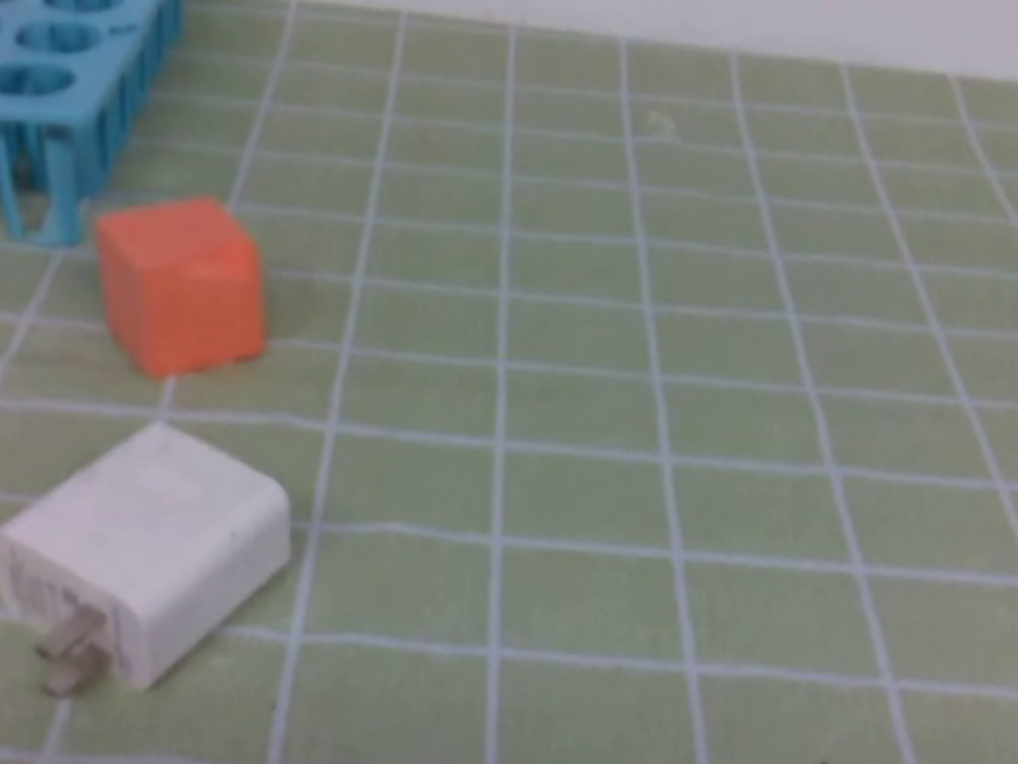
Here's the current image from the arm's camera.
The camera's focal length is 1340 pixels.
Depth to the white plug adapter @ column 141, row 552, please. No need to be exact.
31 cm.
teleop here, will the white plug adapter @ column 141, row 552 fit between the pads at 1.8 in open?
Nope.
